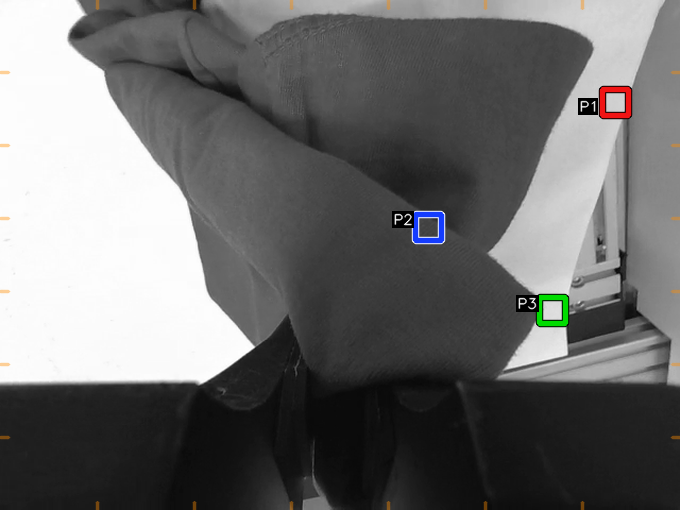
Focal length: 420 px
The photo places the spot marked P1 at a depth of 25.7 centimeters.
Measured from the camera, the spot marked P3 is 36.9 centimeters away.
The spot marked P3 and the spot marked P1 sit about 18.4 centimeters from each other.
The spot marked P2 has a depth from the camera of 9.8 centimeters.
